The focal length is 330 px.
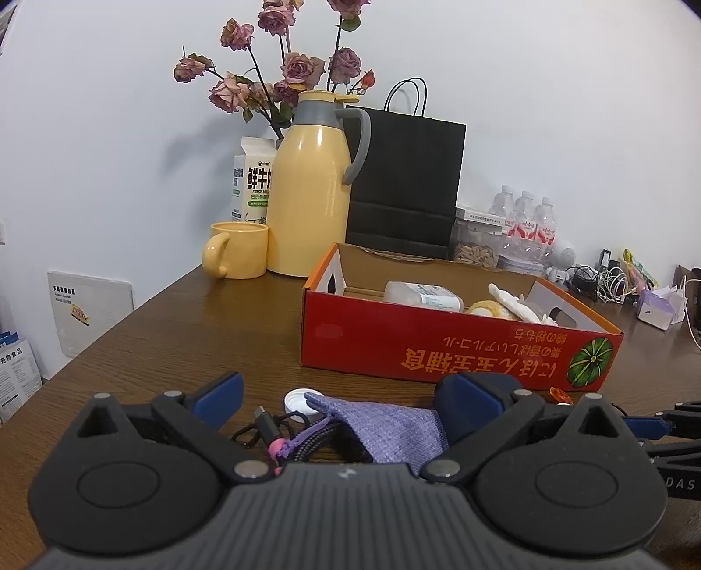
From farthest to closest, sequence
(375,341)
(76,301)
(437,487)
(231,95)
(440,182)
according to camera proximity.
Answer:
(76,301), (440,182), (231,95), (375,341), (437,487)

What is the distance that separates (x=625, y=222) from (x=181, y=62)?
126.8 cm

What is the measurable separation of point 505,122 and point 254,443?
85.7 cm

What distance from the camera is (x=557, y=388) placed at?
25.7cm

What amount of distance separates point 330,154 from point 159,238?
56.0 centimetres

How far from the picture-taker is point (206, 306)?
0.379 m

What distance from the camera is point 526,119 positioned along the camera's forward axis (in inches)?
26.54

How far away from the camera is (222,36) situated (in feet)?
1.478

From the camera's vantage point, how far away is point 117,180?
712 mm

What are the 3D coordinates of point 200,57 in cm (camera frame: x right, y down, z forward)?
(-29.7, -47.4, 48.3)

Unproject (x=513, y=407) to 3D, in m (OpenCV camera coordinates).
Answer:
(0.049, 0.034, 0.084)

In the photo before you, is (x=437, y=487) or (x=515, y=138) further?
(x=515, y=138)

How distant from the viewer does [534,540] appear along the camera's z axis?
0.035m

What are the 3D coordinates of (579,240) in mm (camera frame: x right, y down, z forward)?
(675, -152, 772)

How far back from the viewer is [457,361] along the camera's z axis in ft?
0.883

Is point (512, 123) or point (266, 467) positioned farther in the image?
point (512, 123)

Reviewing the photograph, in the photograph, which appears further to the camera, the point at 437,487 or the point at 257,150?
the point at 257,150

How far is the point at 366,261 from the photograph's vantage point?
477 millimetres

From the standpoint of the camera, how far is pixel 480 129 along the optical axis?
690 millimetres

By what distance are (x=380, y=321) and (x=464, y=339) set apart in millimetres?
74

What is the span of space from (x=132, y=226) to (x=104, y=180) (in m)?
0.178

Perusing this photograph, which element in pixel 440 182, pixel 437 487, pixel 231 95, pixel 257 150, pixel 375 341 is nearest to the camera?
pixel 437 487

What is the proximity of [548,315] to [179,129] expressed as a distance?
890 millimetres
